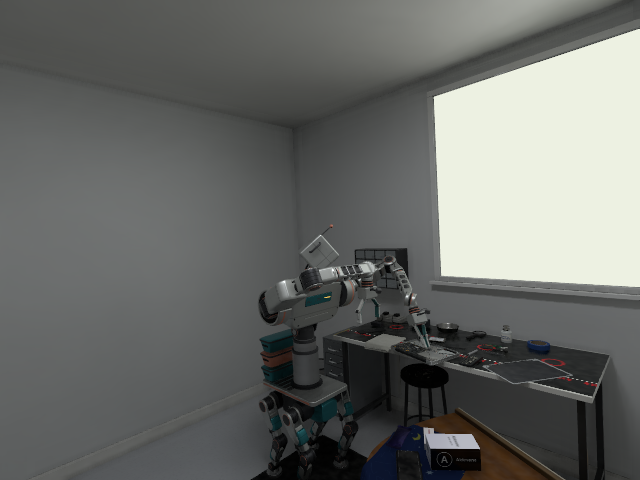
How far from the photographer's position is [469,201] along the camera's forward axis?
233.6 centimetres

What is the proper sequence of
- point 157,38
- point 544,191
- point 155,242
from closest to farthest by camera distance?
point 157,38, point 544,191, point 155,242

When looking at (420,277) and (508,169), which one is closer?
(508,169)

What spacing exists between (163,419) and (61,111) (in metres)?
2.26

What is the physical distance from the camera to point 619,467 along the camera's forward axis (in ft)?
6.10

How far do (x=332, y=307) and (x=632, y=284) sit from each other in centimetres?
157.2

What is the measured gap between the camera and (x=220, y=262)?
2975mm

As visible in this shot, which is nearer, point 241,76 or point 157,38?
point 157,38

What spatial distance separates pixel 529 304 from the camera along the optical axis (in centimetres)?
212.1

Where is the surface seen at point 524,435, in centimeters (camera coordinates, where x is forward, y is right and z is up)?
(217.9, 128.3, -122.7)

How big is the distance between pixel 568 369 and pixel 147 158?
2915mm

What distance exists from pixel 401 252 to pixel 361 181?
73.7 cm

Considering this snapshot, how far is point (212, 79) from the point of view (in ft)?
7.74

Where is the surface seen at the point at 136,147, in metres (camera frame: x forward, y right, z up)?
(2.520, -1.332, 0.671)

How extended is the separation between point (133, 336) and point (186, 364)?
0.48m

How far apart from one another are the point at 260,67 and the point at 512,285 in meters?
2.10

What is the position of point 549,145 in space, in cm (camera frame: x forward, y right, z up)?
(199.9, 132.1, 54.4)

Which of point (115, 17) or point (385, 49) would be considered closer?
point (115, 17)

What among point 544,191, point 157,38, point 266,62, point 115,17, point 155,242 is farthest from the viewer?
point 155,242

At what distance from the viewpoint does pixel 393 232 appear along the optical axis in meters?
2.78

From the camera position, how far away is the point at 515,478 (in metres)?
1.30

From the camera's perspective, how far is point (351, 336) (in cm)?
239.1

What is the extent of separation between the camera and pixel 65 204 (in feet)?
7.27
